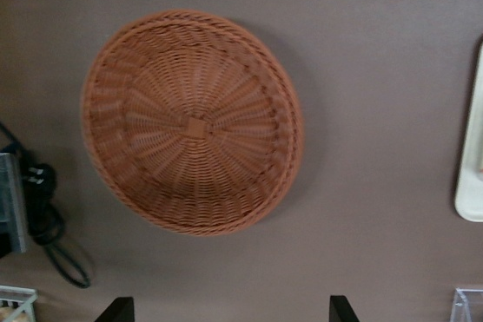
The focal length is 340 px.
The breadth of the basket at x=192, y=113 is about 29.0 centimeters.
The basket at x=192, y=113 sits 46.3 centimeters from the camera.
